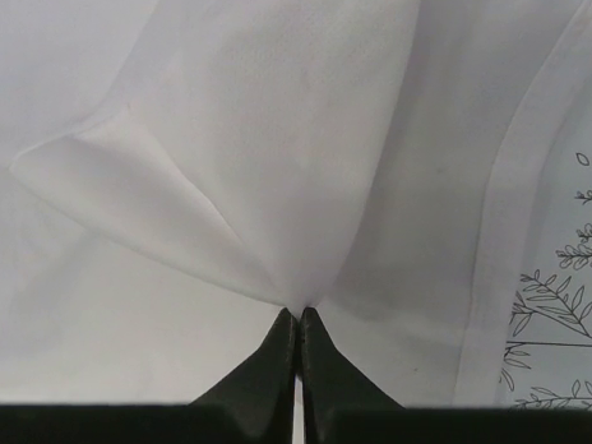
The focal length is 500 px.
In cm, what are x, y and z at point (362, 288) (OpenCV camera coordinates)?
(2.5, 2.5, 18.5)

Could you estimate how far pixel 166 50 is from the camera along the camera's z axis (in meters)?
0.195

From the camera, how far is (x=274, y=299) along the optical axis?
201 mm

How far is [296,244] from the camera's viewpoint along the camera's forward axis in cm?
18.2

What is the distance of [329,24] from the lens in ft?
0.524

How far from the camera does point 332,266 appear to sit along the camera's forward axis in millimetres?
184

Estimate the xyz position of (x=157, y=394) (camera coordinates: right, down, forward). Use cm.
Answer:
(-6.9, 8.6, 24.5)

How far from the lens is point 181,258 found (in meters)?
0.217

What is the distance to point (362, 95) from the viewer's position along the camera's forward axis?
0.164 m

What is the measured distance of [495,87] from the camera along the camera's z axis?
0.152 m

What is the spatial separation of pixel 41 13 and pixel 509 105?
0.191m

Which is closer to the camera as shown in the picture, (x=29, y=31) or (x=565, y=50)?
(x=565, y=50)

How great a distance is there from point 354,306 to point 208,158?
0.079 meters

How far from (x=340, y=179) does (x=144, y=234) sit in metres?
0.097

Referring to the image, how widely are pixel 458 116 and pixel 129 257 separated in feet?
0.505

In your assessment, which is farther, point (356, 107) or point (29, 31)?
point (29, 31)

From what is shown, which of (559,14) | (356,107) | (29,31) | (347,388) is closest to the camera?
(347,388)

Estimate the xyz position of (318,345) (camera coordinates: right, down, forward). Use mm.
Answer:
(5, 27, 109)

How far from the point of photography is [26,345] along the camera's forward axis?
0.279 meters

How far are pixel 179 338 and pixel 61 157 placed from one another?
98 millimetres

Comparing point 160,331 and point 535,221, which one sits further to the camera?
point 160,331

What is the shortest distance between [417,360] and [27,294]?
20.7 centimetres

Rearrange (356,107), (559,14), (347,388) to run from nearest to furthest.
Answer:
1. (347,388)
2. (559,14)
3. (356,107)
